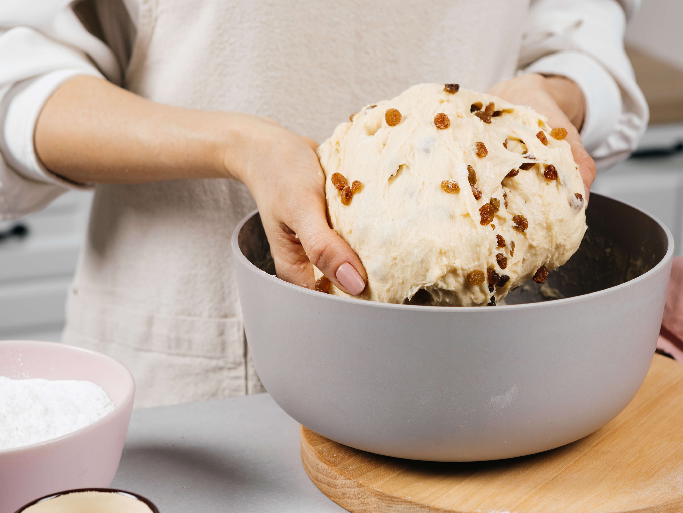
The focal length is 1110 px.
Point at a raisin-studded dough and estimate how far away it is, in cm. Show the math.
Pixel: (442, 199)
Endpoints: (326, 180), (583, 211)
Apparent size = sqrt((583 - 326)**2 + (211 - 180)**2) = 259 px
Real size ~ 16.6 cm
Depth = focal length * real size / apparent size = 1110 * 16.6 / 259 = 71.1 cm
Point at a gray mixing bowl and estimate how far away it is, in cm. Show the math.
Pixel: (464, 348)
Endpoints: (256, 370), (658, 330)
Apparent size = sqrt((658 - 256)**2 + (370 - 330)**2) = 404 px
Real size ~ 24.1 cm
Depth = focal length * real size / apparent size = 1110 * 24.1 / 404 = 66.2 cm
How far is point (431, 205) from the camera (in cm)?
68.9
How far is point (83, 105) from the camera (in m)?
0.84
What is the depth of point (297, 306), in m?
0.67
